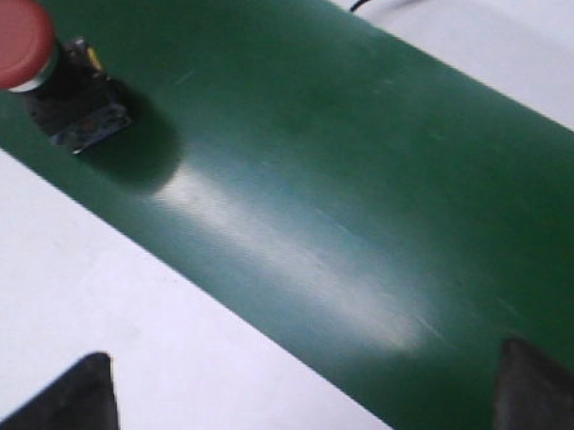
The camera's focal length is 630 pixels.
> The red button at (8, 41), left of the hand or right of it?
From what I can see, left.
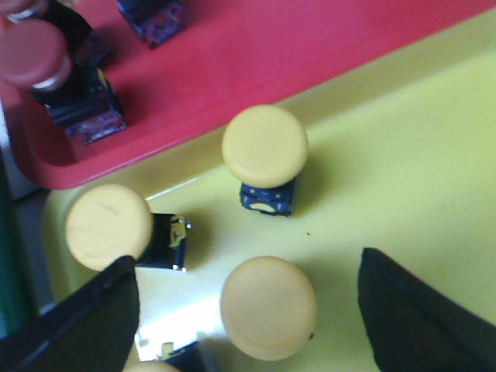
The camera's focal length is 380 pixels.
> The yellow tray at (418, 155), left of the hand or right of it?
From what I can see, right.
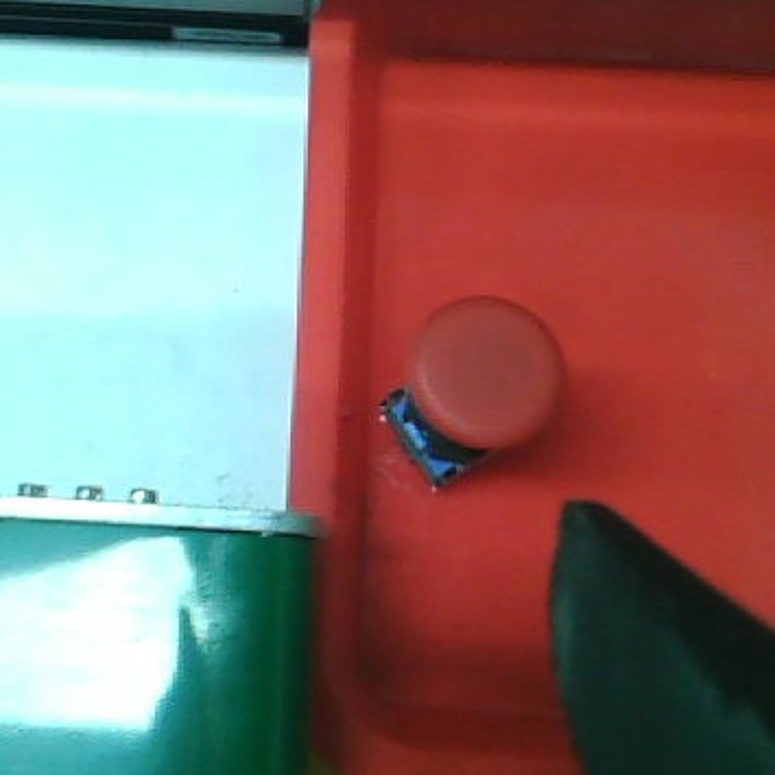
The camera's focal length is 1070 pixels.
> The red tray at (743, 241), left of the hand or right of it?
From what I can see, right.
